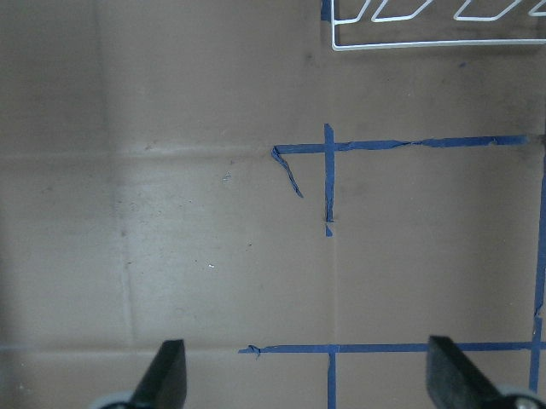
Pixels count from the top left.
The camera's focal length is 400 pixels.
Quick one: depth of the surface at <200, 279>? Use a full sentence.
From the viewpoint of this photo, the surface at <200, 279> is 47.7 cm away.
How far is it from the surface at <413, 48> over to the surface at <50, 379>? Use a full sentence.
Between the surface at <413, 48> and the surface at <50, 379>, the distance is 59.3 cm.
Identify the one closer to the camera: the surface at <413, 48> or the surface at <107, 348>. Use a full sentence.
Between the surface at <413, 48> and the surface at <107, 348>, the one more in the foreground is the surface at <413, 48>.
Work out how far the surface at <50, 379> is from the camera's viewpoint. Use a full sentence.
The camera is separated from the surface at <50, 379> by 50.6 cm.
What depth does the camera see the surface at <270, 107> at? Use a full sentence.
Along the camera's viewing axis, the surface at <270, 107> is 44.4 cm out.
